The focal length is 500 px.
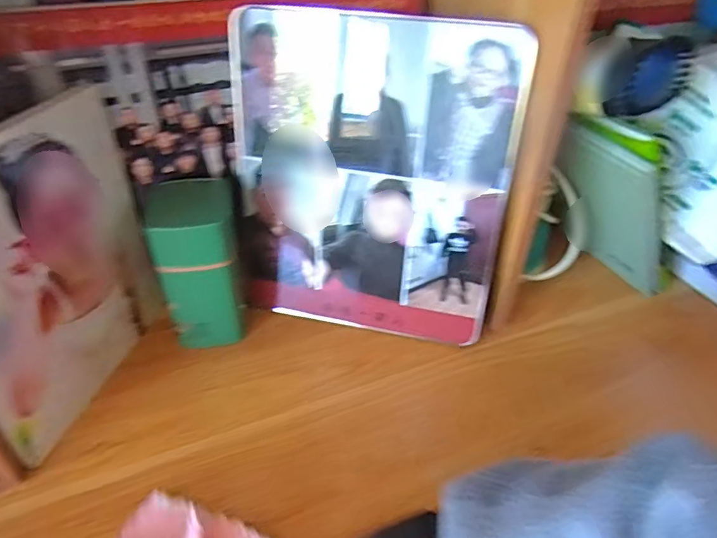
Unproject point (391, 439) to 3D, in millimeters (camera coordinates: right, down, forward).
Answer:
(28, 144, 430)

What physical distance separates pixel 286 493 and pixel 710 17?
72.0 cm

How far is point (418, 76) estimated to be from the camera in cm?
39.9

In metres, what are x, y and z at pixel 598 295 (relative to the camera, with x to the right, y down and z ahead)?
(0.274, 0.030, 0.572)

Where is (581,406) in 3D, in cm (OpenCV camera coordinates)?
(20.4, 12.6, 46.2)

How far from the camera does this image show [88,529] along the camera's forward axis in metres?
0.374

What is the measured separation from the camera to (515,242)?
459mm

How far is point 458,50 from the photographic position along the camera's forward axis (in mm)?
383

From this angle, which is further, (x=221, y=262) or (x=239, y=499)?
(x=221, y=262)

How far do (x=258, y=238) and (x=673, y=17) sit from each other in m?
0.554

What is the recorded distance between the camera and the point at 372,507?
39.0 cm

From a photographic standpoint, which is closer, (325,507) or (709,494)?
(709,494)

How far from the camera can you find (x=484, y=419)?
17.82 inches

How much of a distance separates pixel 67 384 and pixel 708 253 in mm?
627

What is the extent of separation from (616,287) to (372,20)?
0.402m

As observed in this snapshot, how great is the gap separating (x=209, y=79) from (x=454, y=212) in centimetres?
24.5

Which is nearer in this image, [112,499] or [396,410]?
[112,499]

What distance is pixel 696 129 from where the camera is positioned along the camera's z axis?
50.2 centimetres

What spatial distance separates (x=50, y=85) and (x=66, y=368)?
22.8 centimetres

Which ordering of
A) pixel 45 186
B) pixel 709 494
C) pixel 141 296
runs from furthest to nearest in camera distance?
pixel 141 296 → pixel 45 186 → pixel 709 494

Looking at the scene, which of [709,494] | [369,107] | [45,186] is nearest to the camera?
[709,494]

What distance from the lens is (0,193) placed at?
0.338 metres

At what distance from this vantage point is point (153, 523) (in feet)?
1.203
